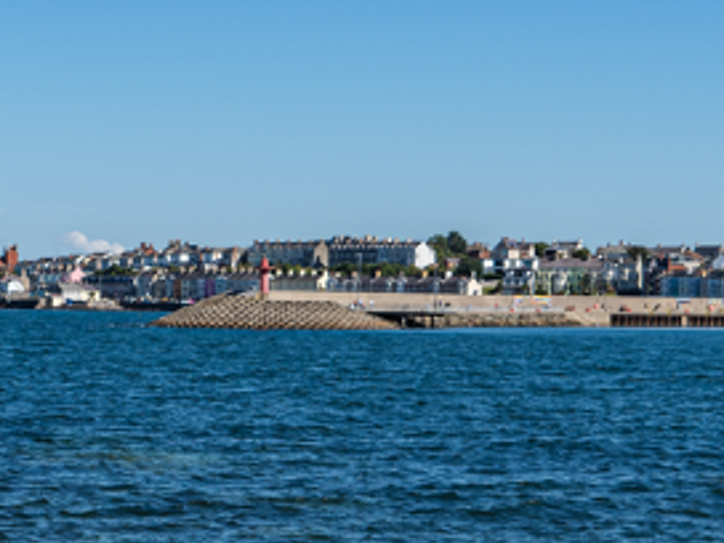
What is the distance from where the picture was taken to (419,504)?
29488 mm

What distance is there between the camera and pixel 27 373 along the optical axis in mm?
75328

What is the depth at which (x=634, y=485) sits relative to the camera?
3386 cm

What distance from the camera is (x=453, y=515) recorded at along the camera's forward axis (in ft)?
92.2

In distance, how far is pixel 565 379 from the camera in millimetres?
80822

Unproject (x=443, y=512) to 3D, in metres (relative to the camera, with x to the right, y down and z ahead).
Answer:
(1.53, 4.68, 28.45)

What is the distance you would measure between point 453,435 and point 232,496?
653 inches

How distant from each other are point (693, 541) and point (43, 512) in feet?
37.8

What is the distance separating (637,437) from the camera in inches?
1813

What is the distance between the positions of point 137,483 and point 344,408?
1001 inches

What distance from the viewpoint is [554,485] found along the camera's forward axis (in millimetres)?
33233

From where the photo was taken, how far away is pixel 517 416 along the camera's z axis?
5371cm

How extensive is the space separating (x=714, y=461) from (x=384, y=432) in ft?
33.9

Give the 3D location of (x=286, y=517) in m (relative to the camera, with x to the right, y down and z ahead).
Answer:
(-1.41, 4.58, 26.86)

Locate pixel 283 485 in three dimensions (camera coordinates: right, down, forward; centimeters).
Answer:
(-172, 470, 3168)

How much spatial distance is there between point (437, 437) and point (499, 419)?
8.47 metres

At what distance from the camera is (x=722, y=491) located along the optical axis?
3336 centimetres
